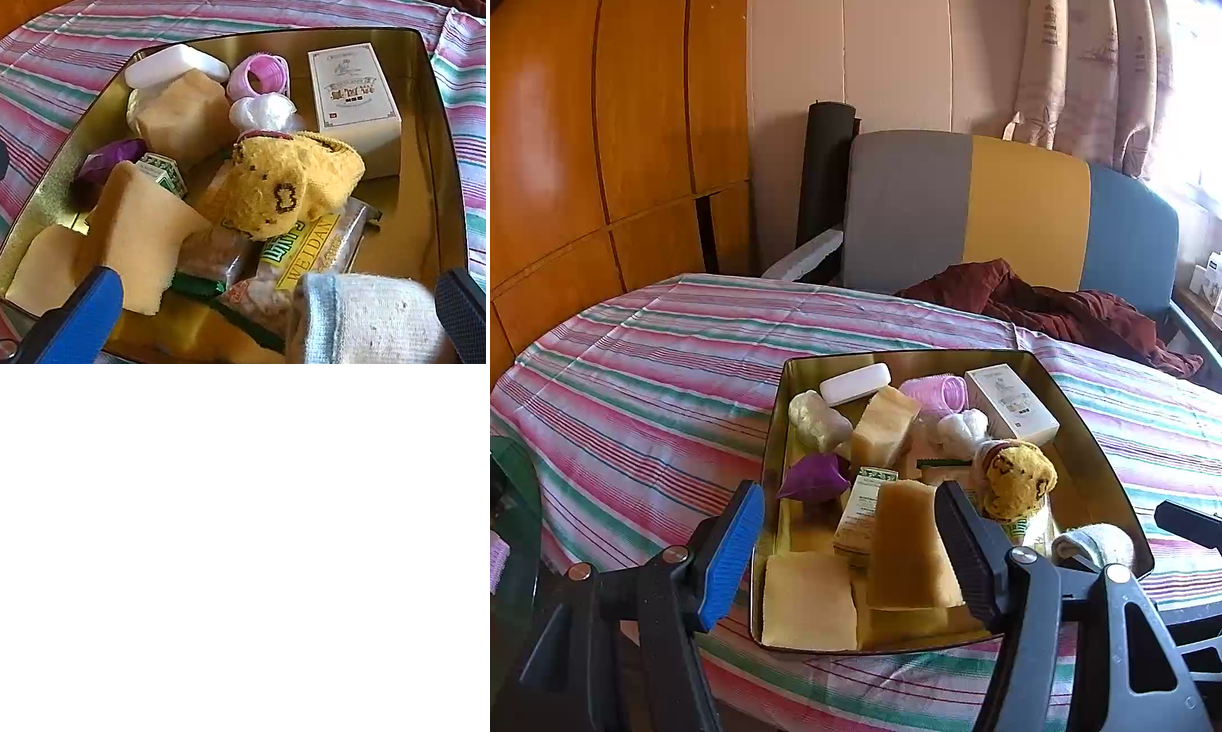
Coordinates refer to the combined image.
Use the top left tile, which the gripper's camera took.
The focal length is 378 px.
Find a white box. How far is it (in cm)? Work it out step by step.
Position in the image: (353, 97)
Opposite edges: (316, 116), (397, 108)
Span in pixels = √((397 - 316)² + (116 - 108)²) = 81 px
True span ≈ 5.2 cm
Distance = focal length · true span / span in pixels = 378 · 5.2 / 81 = 24.3 cm
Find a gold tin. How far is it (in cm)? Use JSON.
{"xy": [449, 170], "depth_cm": 19.8}
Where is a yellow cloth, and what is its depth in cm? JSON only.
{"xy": [292, 182], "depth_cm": 17.7}
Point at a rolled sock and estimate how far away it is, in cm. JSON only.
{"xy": [365, 332], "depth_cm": 13.3}
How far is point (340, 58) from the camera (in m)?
0.275
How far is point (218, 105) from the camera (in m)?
0.272
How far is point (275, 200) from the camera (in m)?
0.179
